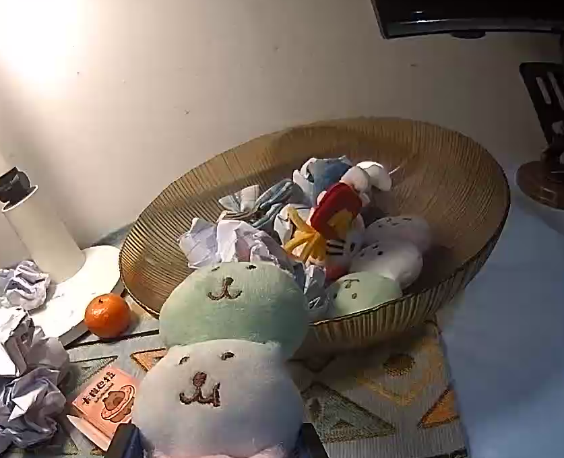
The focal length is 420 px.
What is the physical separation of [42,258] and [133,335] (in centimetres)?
15.1

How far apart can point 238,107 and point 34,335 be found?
273 millimetres

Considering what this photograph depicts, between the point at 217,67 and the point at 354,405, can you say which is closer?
the point at 354,405

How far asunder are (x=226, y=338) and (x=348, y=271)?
156 millimetres

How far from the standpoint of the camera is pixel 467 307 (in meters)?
0.250

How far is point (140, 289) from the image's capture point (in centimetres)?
24.8

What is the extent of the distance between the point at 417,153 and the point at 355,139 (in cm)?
6.6

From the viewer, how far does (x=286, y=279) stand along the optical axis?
0.137 m

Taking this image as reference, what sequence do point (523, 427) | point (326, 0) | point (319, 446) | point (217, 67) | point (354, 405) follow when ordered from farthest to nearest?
point (217, 67) > point (326, 0) > point (354, 405) > point (523, 427) > point (319, 446)

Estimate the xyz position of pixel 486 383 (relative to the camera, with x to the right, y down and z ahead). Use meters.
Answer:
(0.116, 0.077, 0.199)

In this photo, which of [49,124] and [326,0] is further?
[49,124]

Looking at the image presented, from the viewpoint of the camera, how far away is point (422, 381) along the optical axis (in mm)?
212

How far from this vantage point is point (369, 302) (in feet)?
0.749

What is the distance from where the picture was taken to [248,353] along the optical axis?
0.112 metres

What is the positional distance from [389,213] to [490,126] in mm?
170

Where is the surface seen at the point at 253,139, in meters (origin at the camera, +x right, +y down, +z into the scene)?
(-0.025, -0.088, 0.396)

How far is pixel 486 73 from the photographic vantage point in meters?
0.352

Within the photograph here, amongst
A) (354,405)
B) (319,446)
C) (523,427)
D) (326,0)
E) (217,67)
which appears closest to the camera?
(319,446)

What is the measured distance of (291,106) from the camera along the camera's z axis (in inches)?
15.20

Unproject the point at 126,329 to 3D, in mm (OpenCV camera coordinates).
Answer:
(-128, 80, 318)

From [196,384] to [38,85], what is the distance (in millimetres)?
396

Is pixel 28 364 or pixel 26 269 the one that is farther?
pixel 26 269

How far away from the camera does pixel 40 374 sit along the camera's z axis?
0.780ft
